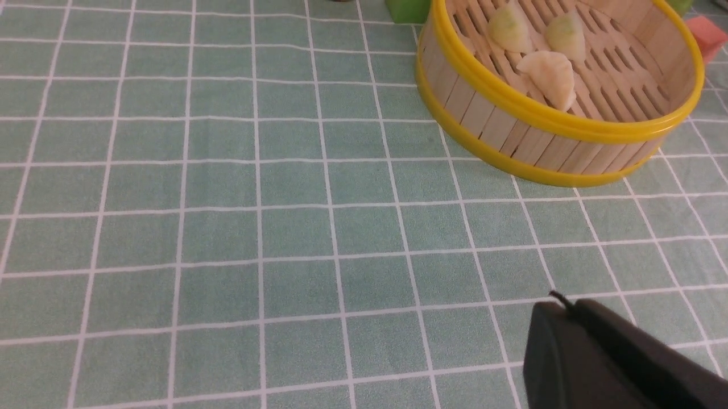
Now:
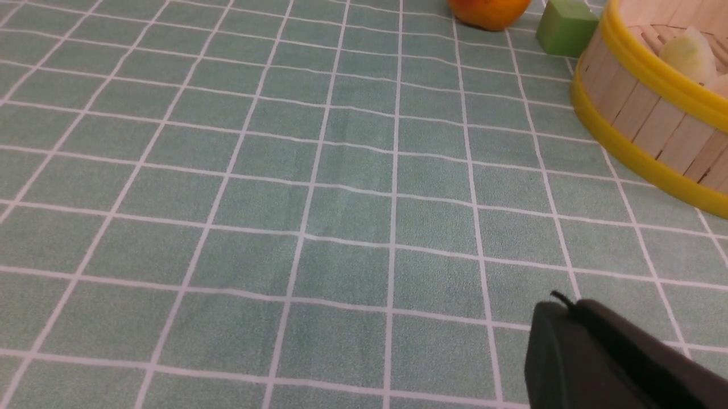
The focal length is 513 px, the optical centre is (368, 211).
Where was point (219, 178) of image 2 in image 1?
[94, 219]
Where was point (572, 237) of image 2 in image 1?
[410, 223]
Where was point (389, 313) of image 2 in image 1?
[261, 324]
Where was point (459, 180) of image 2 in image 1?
[316, 182]
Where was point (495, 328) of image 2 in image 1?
[347, 318]
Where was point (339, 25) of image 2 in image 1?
[189, 14]
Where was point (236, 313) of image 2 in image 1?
[132, 350]
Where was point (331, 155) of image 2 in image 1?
[196, 175]
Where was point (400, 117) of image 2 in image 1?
[259, 120]
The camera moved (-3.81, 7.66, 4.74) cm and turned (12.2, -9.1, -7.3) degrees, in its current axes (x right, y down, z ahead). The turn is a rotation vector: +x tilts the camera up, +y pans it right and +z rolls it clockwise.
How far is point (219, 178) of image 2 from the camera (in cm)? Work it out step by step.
Match in image 1: (94, 219)
Lens distortion: small
Corrected for the turn = (94, 219) rotated by (-12.2, 9.1, 7.3) degrees = (182, 297)
Parallax in y = 297 - 178 = 119 px
Pixels from centre = 297 - 211 = 86 px
Depth = (focal length · move down - pixels from centre · move ahead) / parallax = (513 · 7.66 - 86 · 4.74) / 119 = (3929.58 - 407.64) / 119 = 3521.94 / 119 = 29.6 cm
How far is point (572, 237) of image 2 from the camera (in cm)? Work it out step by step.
Match in image 1: (410, 223)
Lens distortion: small
Corrected for the turn = (410, 223) rotated by (-12.2, 9.1, 7.3) degrees = (487, 347)
Parallax in y = 347 - 237 = 110 px
Pixels from centre = 347 - 211 = 136 px
Depth = (focal length · move down - pixels from centre · move ahead) / parallax = (513 · 7.66 - 136 · 4.74) / 110 = (3929.58 - 644.64) / 110 = 3284.94 / 110 = 29.9 cm
